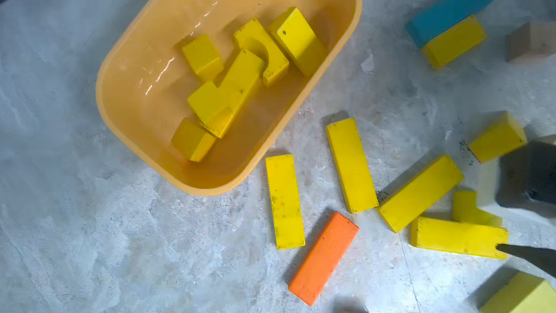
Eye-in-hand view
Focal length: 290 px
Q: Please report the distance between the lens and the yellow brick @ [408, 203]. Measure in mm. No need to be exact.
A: 292 mm
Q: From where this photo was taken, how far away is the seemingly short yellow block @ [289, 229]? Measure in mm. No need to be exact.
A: 292 mm
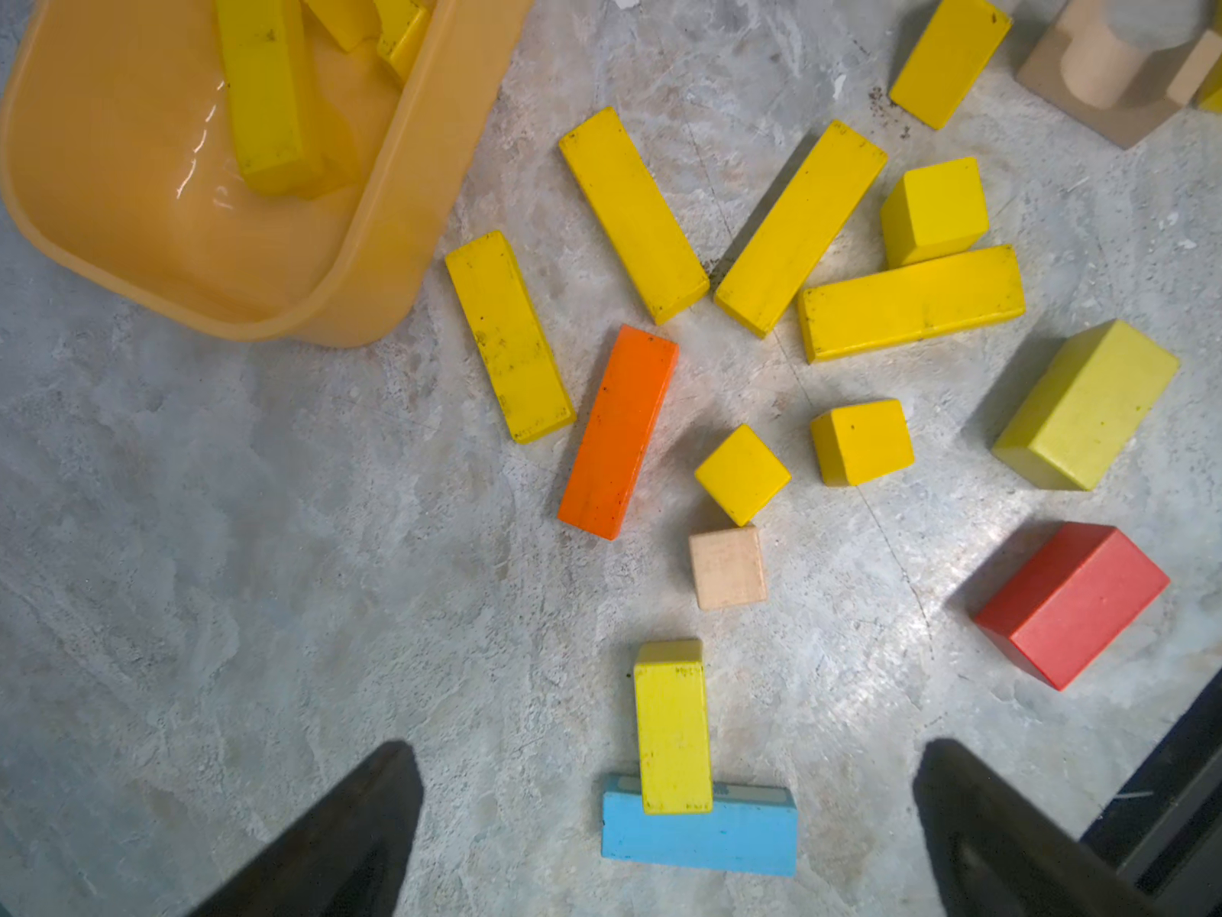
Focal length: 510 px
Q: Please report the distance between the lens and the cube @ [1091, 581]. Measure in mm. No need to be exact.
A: 198 mm
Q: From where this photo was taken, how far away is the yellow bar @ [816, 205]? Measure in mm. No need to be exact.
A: 227 mm
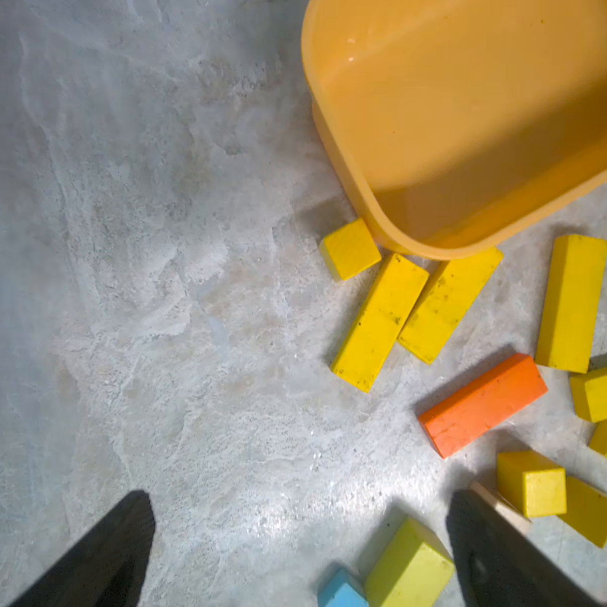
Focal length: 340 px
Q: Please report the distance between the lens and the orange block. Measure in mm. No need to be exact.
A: 240 mm
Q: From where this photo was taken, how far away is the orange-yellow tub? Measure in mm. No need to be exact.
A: 246 mm
